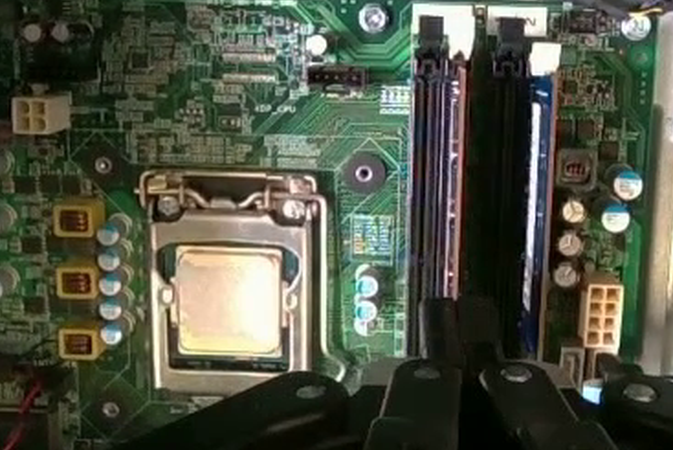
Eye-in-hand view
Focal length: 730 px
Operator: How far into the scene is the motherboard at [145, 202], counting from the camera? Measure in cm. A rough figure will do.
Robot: 20 cm
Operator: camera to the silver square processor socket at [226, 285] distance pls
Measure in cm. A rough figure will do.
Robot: 21 cm
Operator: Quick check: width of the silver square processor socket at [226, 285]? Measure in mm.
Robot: 30 mm
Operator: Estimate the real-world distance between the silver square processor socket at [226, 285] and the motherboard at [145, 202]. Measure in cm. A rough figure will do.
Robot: 3 cm
